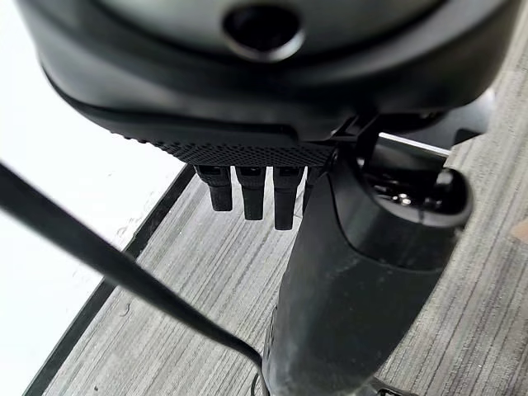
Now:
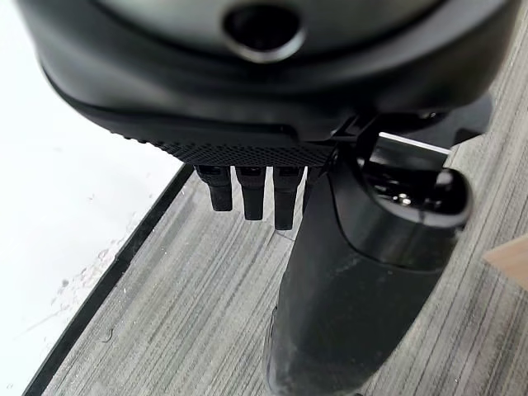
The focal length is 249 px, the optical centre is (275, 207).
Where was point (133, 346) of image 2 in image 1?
[147, 321]
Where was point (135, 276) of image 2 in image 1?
[152, 255]
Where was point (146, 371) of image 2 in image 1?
[159, 345]
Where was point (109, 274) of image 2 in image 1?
[127, 251]
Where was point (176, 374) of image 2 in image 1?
[187, 348]
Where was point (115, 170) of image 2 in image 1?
[134, 150]
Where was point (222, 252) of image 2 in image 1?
[234, 232]
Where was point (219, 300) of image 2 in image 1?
[231, 278]
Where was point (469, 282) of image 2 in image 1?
[495, 261]
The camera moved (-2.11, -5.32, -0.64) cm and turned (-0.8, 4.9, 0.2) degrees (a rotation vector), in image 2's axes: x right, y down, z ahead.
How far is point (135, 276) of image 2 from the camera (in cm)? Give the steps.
Match in image 1: (152, 255)
Lens distortion: small
With the camera's turn undone = (152, 255) rotated by (0.8, -4.9, -0.2) degrees = (125, 254)
Shift in y = 254 - 276 = -22 px
Pixels from centre = 254 - 207 = 47 px
Depth = (focal length × move down - pixels from centre × move ahead) / shift = (249 × (-5.32) - 47 × (-0.64)) / (-22) = (-1324.68 - (-30.08)) / (-22) = -1294.6 / (-22) = 58.8 cm
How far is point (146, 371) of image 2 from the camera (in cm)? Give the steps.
Match in image 1: (159, 345)
Lens distortion: small
With the camera's turn undone = (159, 345) rotated by (0.8, -4.9, -0.2) degrees = (133, 347)
Shift in y = 347 - 371 = -24 px
Pixels from centre = 347 - 207 = 140 px
Depth = (focal length × move down - pixels from centre × move ahead) / shift = (249 × (-5.32) - 140 × (-0.64)) / (-24) = (-1324.68 - (-89.6)) / (-24) = -1235.08 / (-24) = 51.5 cm
